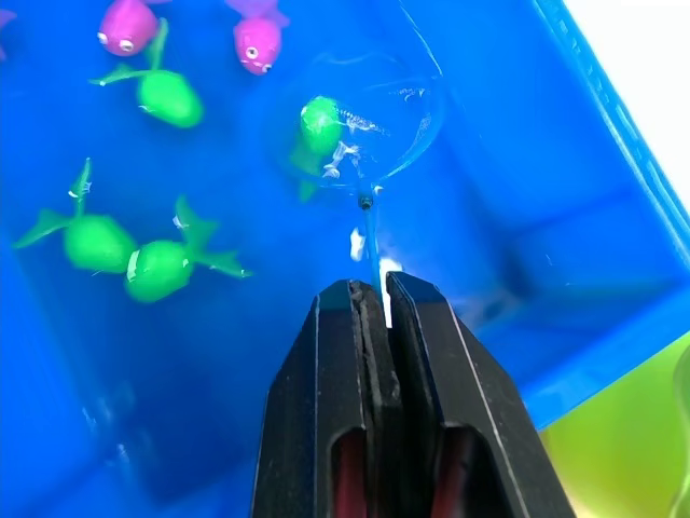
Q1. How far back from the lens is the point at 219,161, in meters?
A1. about 0.168 m

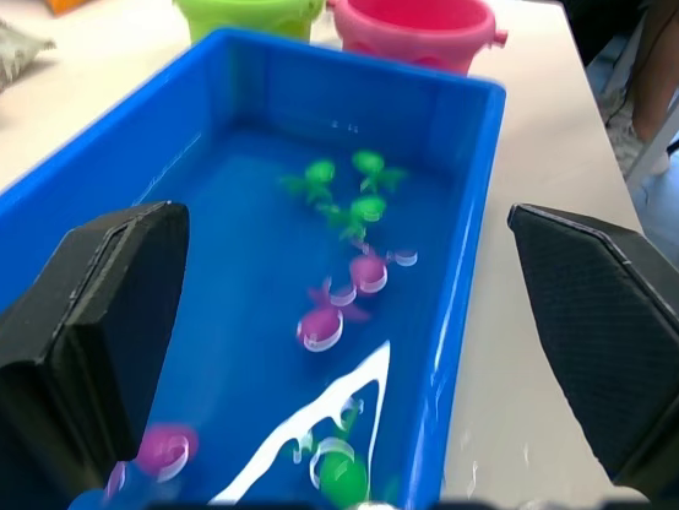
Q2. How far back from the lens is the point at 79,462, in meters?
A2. about 0.063 m

